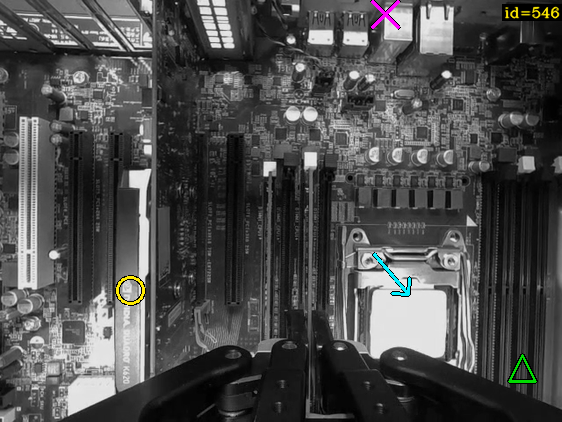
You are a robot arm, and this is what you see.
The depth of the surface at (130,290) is 11.9 centimeters.
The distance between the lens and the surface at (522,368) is 19.8 centimeters.
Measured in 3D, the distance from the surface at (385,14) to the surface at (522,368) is 20.9 centimeters.
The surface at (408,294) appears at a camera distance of 18.8 centimeters.
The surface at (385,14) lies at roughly 16.4 centimeters from the camera.
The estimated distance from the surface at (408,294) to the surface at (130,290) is 14.1 centimeters.
